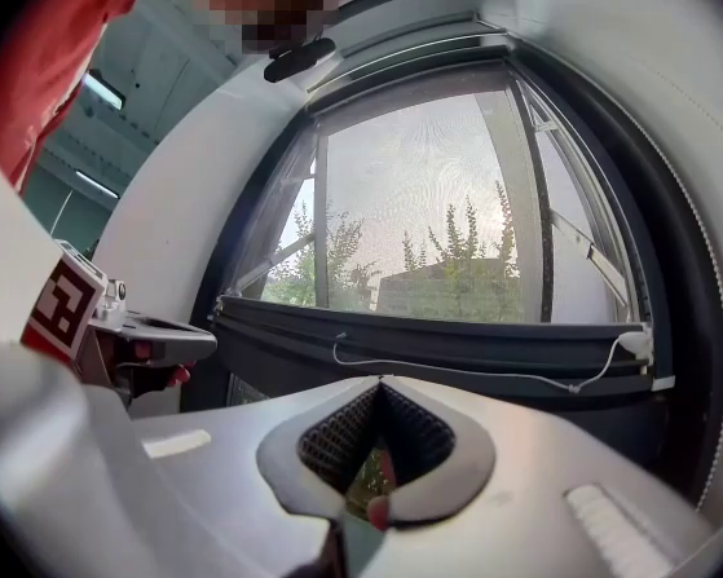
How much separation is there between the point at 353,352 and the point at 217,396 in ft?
1.393

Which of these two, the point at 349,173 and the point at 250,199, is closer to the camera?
the point at 250,199

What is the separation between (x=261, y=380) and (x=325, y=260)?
0.484 m

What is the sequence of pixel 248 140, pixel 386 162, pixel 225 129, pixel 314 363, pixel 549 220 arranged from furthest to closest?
pixel 386 162, pixel 248 140, pixel 225 129, pixel 549 220, pixel 314 363

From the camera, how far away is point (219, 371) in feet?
1.276

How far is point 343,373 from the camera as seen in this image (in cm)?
19.6

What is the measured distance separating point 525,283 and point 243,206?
2.432 feet

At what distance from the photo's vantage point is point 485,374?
0.135 meters

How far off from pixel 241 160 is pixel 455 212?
59.5cm

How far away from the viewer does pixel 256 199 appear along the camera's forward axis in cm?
45.8

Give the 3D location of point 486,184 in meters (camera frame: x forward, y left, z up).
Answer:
(0.420, -0.327, 0.276)

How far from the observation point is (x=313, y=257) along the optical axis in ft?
2.220

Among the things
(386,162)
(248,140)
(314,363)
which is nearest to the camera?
(314,363)

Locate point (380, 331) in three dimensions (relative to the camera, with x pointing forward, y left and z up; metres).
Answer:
(0.190, -0.019, -0.042)

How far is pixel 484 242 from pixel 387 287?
1.004 ft

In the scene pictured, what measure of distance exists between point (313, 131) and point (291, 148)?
0.176 metres

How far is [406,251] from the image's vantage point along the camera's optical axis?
1.822ft

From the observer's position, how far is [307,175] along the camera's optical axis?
0.622 m

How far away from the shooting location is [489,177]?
414mm

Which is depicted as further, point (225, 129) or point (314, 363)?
point (225, 129)

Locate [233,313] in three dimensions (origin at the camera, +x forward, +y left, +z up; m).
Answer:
(0.347, 0.246, -0.048)

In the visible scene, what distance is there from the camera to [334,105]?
52.7 centimetres
